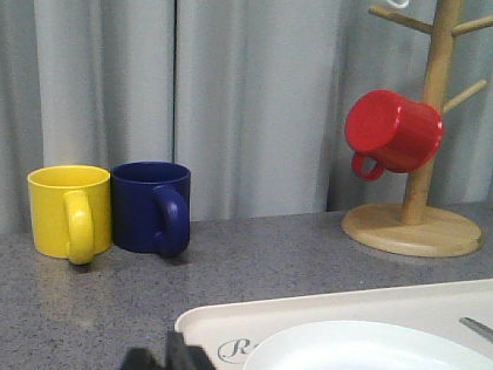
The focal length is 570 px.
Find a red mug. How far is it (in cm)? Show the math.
Location: (391, 130)
Endpoints: (386, 90), (402, 173)
Span in pixels = sqrt((402 - 386)^2 + (173 - 90)^2) = 85 px
Actual span: about 8.8 cm
Distance = focal length * actual span / span in pixels = 570 * 8.8 / 85 = 59.0 cm
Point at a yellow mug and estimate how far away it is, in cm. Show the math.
Location: (69, 194)
Endpoints: (31, 216), (110, 213)
Span in pixels = sqrt((110 - 31)^2 + (216 - 213)^2) = 79 px
Actual span: about 8.3 cm
Distance = focal length * actual span / span in pixels = 570 * 8.3 / 79 = 59.9 cm
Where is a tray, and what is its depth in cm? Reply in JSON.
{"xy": [227, 331], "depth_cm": 47.5}
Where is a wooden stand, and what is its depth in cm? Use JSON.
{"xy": [412, 227], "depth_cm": 66.0}
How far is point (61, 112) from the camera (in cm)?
63.8
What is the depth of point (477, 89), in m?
0.650
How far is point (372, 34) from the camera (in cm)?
68.3
